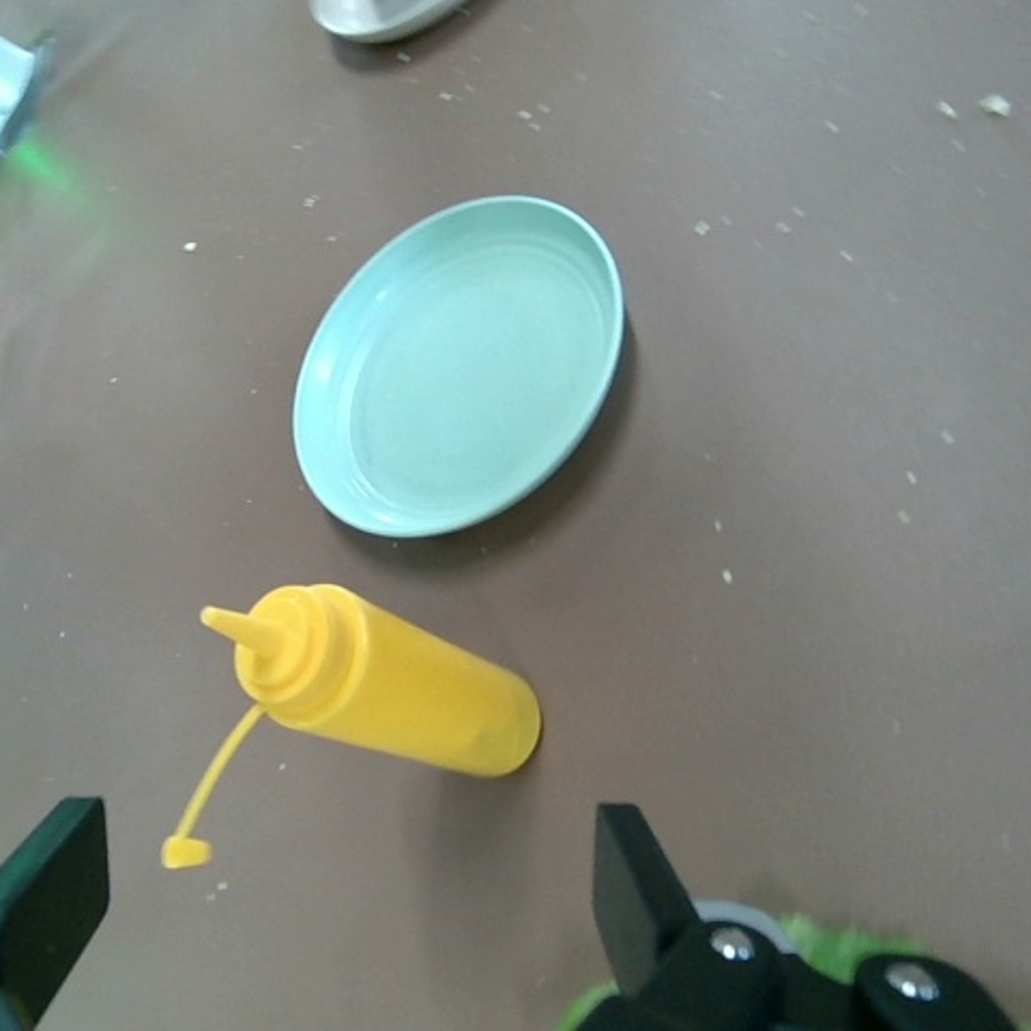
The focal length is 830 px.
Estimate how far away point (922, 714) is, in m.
0.285
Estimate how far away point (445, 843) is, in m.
0.366
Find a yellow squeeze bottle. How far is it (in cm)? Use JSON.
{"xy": [344, 671], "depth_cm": 25.7}
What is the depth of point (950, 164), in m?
0.348
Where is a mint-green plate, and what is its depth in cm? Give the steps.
Location: (462, 359)
Opposite edges: (323, 504), (595, 232)
Apparent size = sqrt((595 - 323)^2 + (504 - 232)^2) = 385 px
Physical size ≈ 19.6 cm
Depth = focal length * physical size / apparent size = 830 * 19.6 / 385 = 42.3 cm
